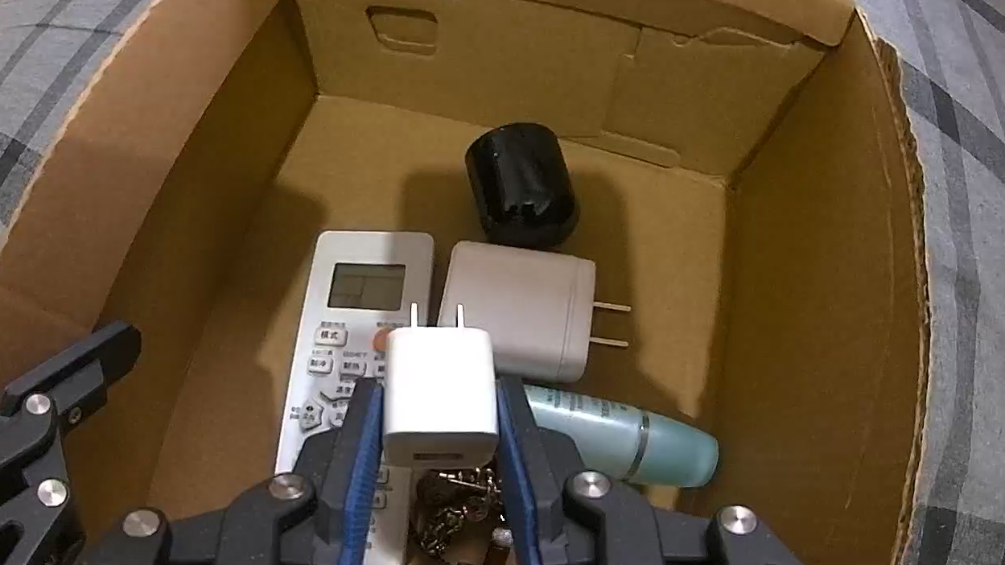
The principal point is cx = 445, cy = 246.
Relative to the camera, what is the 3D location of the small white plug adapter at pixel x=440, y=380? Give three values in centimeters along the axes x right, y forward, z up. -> (0.0, 11.5, -2.7)
